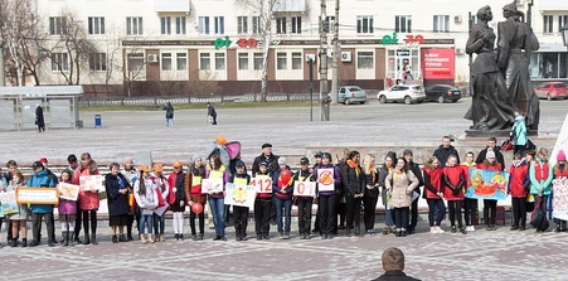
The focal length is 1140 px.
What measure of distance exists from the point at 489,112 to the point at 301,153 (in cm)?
1086

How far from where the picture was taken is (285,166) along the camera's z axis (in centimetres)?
2051

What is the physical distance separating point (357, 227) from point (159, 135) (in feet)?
94.0

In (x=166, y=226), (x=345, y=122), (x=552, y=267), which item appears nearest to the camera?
(x=552, y=267)

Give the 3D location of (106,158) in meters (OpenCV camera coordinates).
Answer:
(-5.63, 0.57, 36.86)

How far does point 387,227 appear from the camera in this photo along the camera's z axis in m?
20.9

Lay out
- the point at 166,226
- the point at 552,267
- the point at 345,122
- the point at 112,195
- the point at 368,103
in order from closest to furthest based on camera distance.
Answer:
the point at 552,267 < the point at 112,195 < the point at 166,226 < the point at 345,122 < the point at 368,103

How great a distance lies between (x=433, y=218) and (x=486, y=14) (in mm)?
6779

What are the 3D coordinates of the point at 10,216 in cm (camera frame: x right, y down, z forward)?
(-476, 133, 2032)

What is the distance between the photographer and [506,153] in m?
23.7

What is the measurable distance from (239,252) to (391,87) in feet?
198

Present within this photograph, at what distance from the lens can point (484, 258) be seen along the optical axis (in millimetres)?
17483

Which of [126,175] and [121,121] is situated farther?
[121,121]

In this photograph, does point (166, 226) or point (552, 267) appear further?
point (166, 226)

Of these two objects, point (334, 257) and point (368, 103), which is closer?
point (334, 257)

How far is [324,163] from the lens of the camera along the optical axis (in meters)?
20.2

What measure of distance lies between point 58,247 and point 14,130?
37.5m

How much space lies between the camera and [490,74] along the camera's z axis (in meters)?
25.5

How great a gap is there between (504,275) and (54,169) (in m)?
17.2

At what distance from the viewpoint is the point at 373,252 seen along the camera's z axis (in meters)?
18.4

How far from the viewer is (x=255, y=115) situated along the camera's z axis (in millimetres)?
64566

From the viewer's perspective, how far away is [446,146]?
21037mm

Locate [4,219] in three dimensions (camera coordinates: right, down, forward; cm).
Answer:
(-499, 143, 2080)
